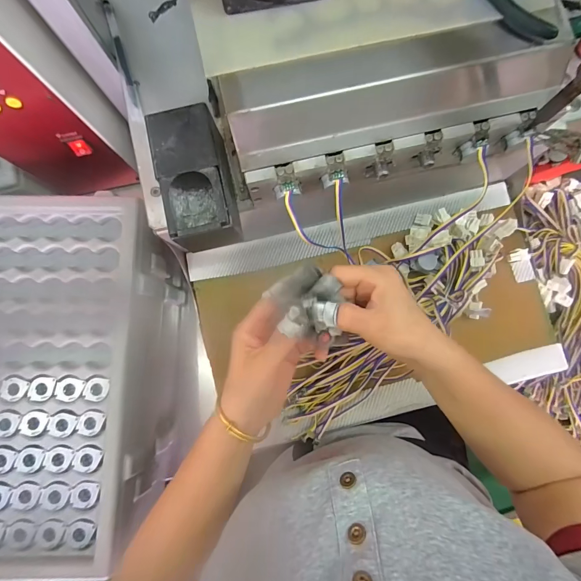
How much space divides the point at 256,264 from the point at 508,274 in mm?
349

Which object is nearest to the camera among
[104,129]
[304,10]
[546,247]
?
[304,10]

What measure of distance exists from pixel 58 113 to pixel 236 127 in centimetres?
21.4

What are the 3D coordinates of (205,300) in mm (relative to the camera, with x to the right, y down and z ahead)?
(-112, 12, 442)

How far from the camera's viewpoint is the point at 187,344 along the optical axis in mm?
537

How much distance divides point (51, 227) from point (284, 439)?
0.38 metres

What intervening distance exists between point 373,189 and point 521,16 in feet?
0.88

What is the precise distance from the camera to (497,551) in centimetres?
19.0

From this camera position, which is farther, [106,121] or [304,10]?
[106,121]

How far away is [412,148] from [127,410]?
0.39m

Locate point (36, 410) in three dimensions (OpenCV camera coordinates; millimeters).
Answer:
(-272, 128, 368)

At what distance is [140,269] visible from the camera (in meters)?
0.38

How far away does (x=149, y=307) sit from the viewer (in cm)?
40.4

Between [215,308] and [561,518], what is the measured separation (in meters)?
0.39

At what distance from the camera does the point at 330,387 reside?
0.41m

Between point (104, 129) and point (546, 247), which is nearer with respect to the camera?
point (104, 129)

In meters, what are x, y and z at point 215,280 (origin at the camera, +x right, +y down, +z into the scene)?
(-0.099, -0.014, 0.444)

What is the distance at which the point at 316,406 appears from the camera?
412 mm

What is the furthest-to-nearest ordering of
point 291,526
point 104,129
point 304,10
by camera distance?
1. point 104,129
2. point 304,10
3. point 291,526

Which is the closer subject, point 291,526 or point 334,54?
point 291,526

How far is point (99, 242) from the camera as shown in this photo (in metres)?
0.39

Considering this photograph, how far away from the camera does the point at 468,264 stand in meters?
0.39

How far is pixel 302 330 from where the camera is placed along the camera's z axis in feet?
0.82
